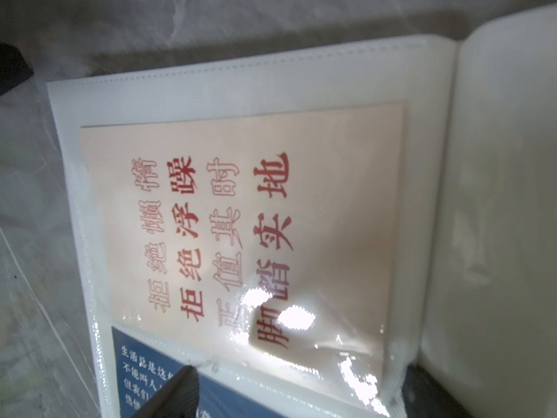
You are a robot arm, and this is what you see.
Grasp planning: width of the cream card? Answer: roughly 98 millimeters
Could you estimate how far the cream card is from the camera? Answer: The cream card sits about 97 millimeters away.
